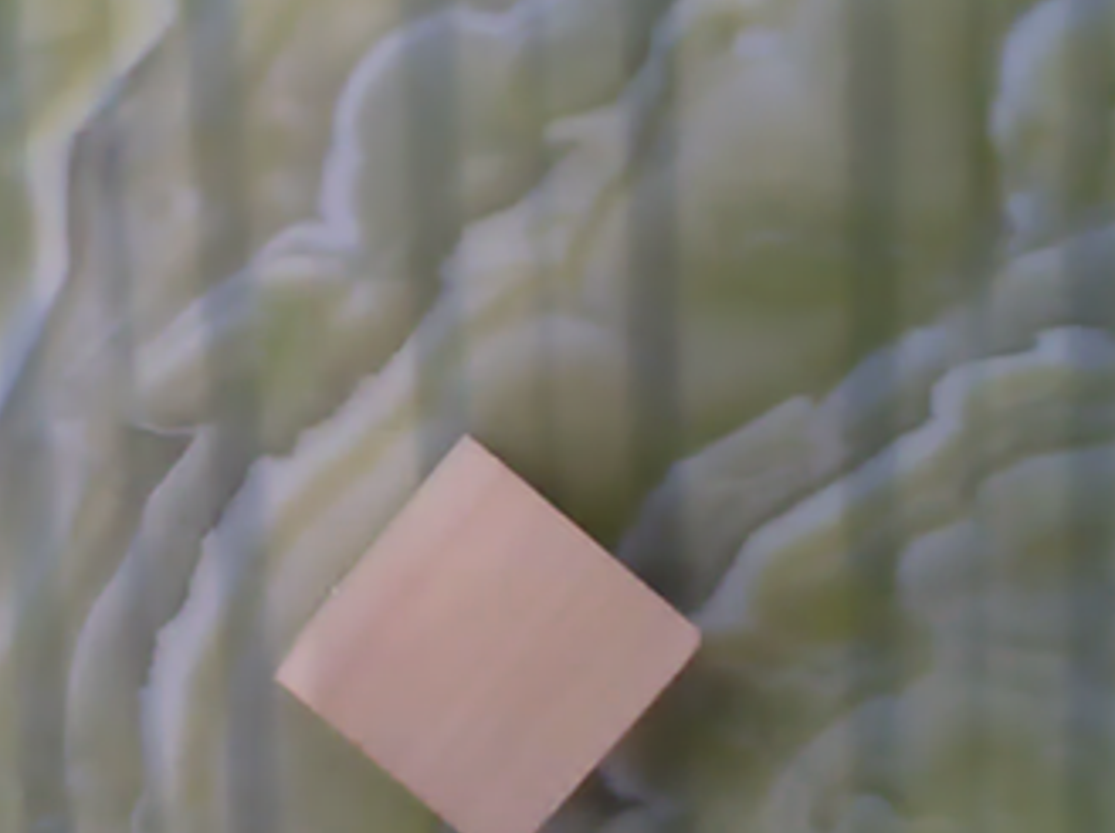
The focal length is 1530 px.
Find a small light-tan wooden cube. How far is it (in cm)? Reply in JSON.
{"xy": [486, 651], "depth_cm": 24.6}
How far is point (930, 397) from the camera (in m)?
0.285
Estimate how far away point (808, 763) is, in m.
0.293
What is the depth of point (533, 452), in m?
0.288
